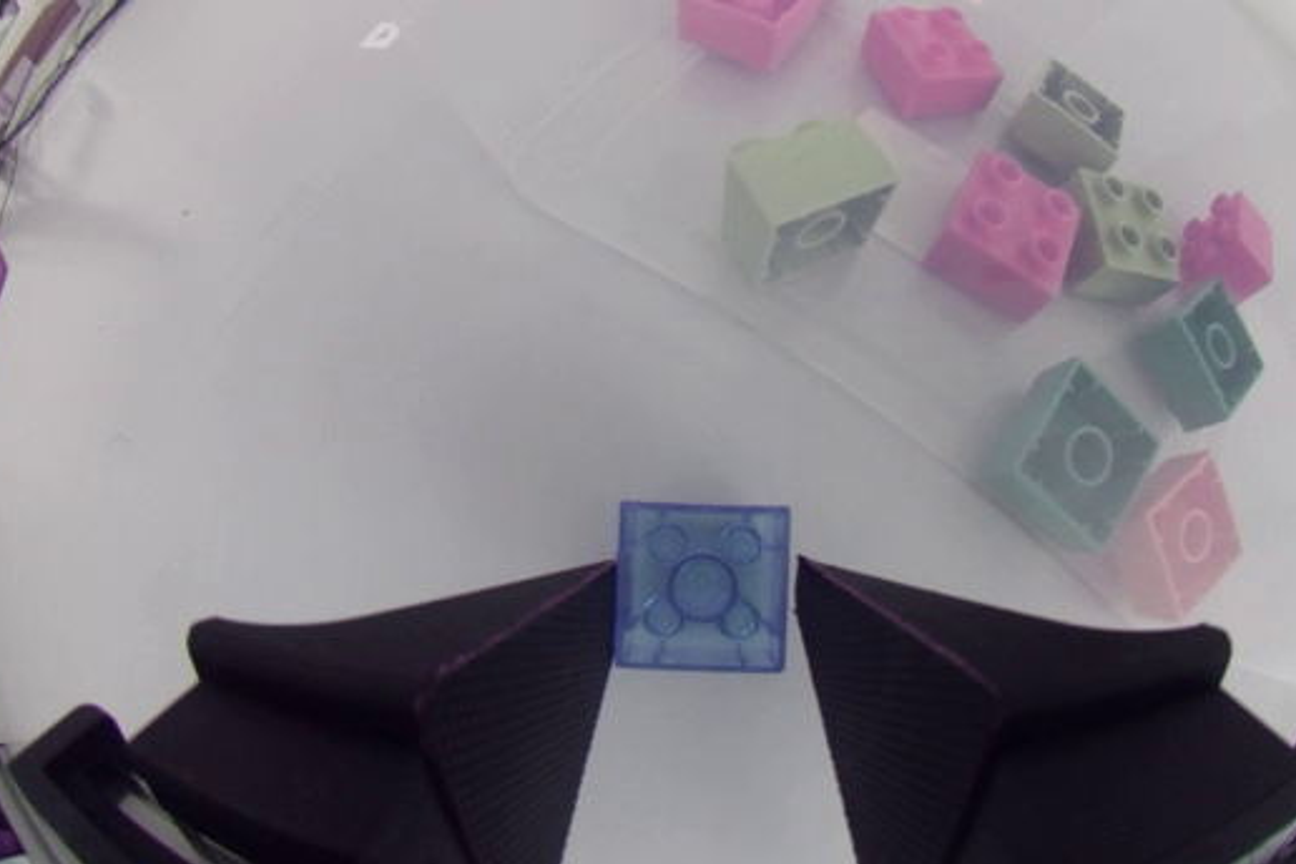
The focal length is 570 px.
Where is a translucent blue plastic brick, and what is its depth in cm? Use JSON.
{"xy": [704, 553], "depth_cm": 11.4}
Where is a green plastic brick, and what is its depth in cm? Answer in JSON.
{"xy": [810, 179], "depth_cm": 10.6}
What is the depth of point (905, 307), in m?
0.135
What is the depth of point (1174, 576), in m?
0.099
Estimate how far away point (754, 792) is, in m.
0.113
